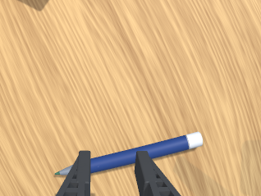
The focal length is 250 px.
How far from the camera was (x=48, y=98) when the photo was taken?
216 mm

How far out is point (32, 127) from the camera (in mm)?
217

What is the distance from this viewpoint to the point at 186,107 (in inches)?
8.66

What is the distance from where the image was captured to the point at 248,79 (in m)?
0.221

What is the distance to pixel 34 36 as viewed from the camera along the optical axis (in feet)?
0.702

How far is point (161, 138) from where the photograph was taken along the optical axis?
0.723 ft

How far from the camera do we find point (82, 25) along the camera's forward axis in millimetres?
215
